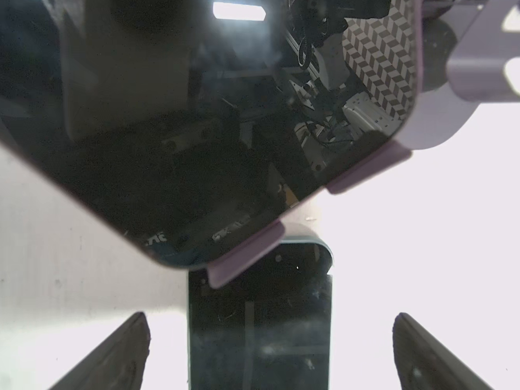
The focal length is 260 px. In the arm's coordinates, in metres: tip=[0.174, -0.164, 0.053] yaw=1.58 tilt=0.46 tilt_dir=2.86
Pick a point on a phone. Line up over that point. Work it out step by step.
Phone: pixel (258, 326)
Going straight down, the gripper lands at: (247, 273)
Gap right in the picture ≈ 0.006 m
Gap up in the picture ≈ -0.028 m
Picture right, in the arm's axes = (cos(yaw), sin(yaw)) = (cos(1.58), sin(1.58)) = (-0.009, 1.000)
Picture up, in the arm's axes = (-sin(yaw), cos(yaw)) = (-1.000, -0.009)
Move = gap right · picture right + gap up · picture up = 0.006 · (-0.009, 1.000) + (-0.028) · (-1.000, -0.009) = (0.028, 0.006) m
Target = tip + move = (0.174, -0.164) + (0.028, 0.006) = (0.202, -0.158) m
Distance to move = √(0.028² + 0.006²) = 0.029 m
Lined up before moving (within 0.02 m)? 0.029 ≥ 0.02, so no
